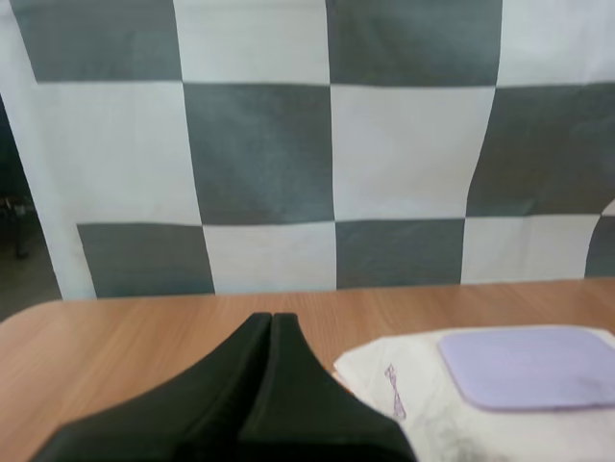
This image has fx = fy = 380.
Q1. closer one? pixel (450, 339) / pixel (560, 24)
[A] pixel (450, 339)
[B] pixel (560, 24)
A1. [A] pixel (450, 339)

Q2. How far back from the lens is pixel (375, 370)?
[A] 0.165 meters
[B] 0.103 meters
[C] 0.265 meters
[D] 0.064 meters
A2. [C] 0.265 meters

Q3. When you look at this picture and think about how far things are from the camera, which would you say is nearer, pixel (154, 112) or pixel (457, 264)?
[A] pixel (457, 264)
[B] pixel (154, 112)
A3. [B] pixel (154, 112)

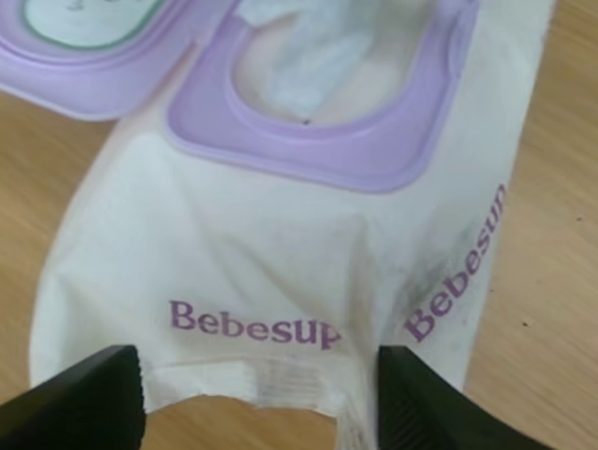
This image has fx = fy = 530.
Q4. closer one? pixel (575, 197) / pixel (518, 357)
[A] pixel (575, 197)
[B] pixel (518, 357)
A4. [B] pixel (518, 357)

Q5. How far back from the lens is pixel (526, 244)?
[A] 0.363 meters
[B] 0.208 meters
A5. [B] 0.208 meters

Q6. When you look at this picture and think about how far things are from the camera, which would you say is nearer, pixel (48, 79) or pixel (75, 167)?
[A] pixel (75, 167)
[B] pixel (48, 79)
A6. [B] pixel (48, 79)

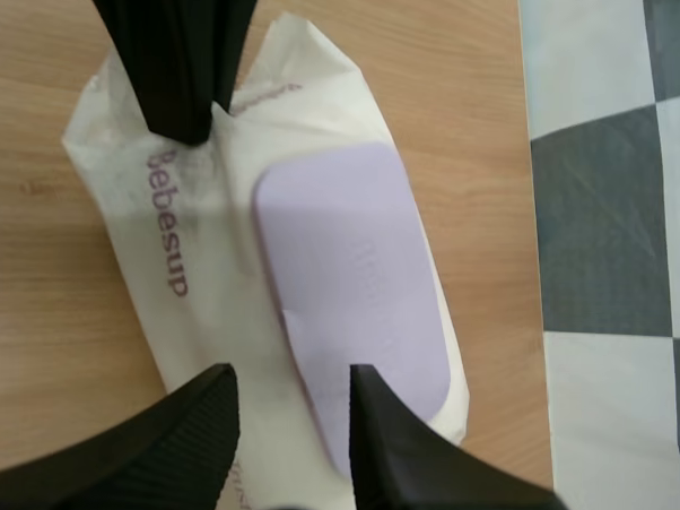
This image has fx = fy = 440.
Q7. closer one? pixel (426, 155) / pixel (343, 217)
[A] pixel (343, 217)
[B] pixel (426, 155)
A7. [A] pixel (343, 217)

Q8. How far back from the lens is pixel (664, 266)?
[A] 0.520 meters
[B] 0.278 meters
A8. [B] 0.278 meters

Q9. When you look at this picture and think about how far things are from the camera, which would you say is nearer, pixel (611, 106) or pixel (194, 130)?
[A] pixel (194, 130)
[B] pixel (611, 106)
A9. [A] pixel (194, 130)

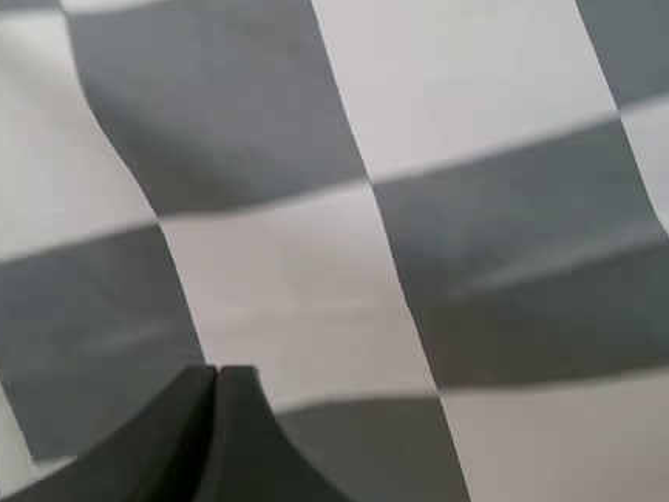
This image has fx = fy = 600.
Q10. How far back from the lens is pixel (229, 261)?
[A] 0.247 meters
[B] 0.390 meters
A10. [B] 0.390 meters

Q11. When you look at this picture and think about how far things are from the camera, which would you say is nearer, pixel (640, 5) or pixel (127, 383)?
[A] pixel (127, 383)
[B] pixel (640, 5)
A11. [B] pixel (640, 5)

